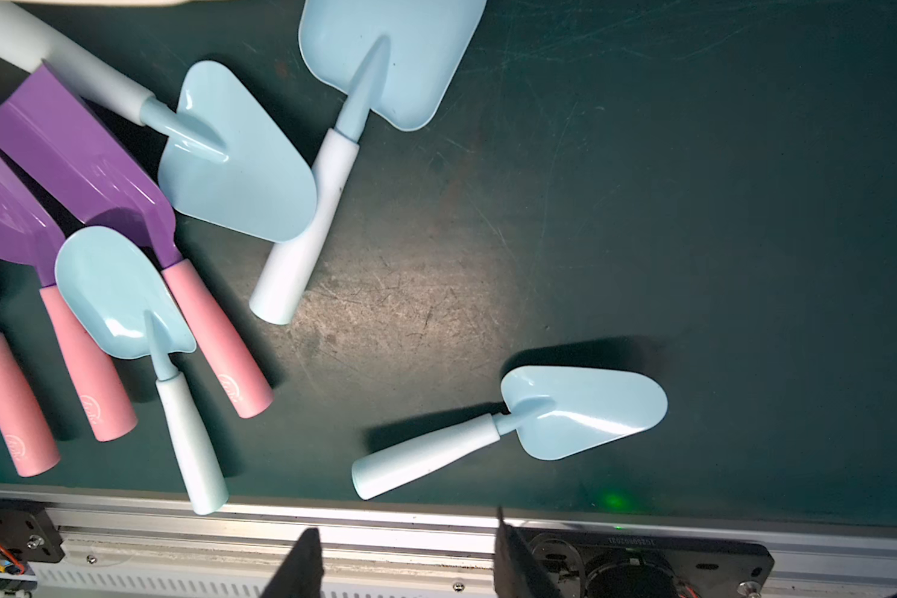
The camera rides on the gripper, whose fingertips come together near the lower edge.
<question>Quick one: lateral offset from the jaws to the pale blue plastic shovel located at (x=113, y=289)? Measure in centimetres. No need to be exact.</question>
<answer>left 18 centimetres</answer>
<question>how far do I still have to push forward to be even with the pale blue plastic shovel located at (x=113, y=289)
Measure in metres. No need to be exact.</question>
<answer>roughly 0.17 metres</answer>
